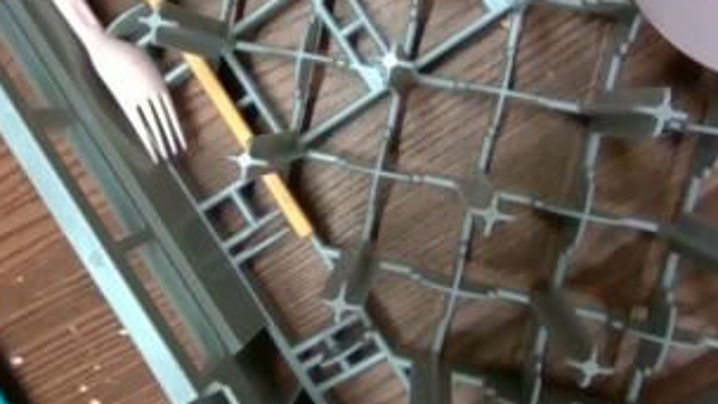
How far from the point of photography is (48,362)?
1.134 feet

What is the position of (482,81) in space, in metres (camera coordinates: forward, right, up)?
(0.307, 0.046, 0.046)

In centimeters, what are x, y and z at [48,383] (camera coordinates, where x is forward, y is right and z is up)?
(34.7, -14.8, -8.7)

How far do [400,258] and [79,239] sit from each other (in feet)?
0.449

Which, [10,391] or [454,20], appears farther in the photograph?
[10,391]

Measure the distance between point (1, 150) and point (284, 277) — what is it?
14.6 cm

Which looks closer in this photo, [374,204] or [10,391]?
[374,204]

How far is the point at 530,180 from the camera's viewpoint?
31.1 cm

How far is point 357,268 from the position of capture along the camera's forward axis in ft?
0.880

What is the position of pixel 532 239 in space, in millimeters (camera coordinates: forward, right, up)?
(313, 66, -15)

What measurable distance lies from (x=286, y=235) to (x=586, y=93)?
0.127 metres

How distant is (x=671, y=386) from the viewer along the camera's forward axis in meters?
0.313

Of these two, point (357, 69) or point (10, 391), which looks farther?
point (10, 391)

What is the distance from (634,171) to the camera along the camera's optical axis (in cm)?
30.5

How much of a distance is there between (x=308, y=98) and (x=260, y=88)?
0.020 m

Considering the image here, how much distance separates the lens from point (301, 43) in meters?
0.308

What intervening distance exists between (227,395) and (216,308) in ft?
0.114

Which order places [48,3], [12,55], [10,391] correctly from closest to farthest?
[12,55], [48,3], [10,391]

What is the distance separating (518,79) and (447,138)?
0.034 meters

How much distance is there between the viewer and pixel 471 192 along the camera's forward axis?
260 mm

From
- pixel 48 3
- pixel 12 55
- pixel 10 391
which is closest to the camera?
pixel 12 55

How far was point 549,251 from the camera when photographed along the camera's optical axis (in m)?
0.313

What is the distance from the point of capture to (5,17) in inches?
10.24
